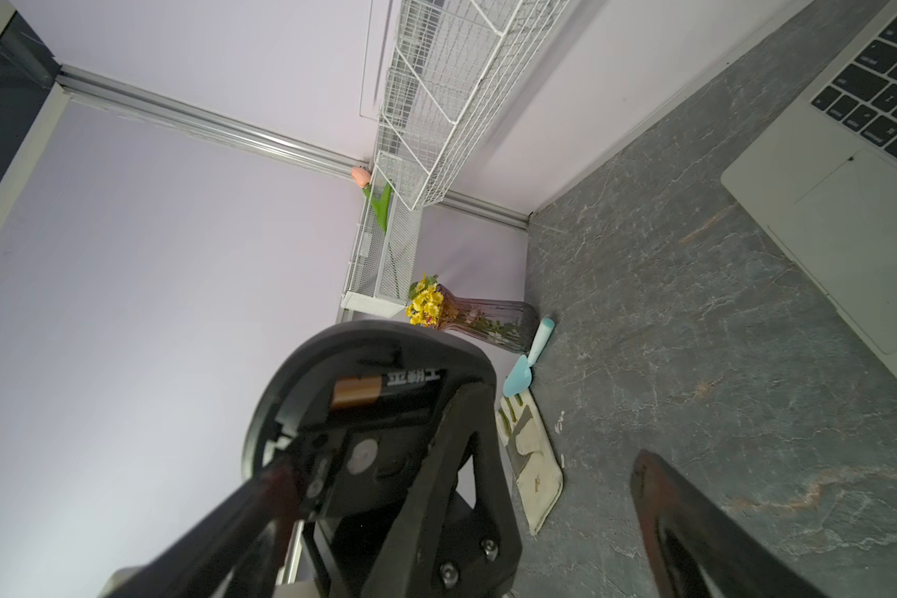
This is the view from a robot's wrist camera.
Quick check: fingertips to the laptop, along the approach axis, how far?
Answer:
24.2 centimetres
gripper cam: up or down to line up with the laptop?
Answer:
up
For the laptop, what's the left/right correction for the gripper?
Answer:
right by 32.5 centimetres
